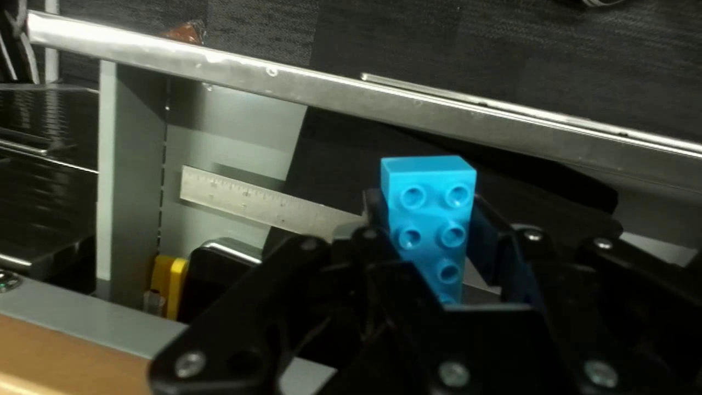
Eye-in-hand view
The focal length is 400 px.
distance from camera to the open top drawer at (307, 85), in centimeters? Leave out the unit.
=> 24.7
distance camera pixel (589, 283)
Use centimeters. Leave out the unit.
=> 10.9
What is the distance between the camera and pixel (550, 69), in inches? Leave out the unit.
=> 39.2
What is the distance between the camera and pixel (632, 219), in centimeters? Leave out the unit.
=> 29.2
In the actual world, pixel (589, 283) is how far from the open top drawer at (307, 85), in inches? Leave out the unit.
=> 7.5
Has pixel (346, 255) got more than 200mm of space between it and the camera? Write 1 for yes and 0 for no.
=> 0
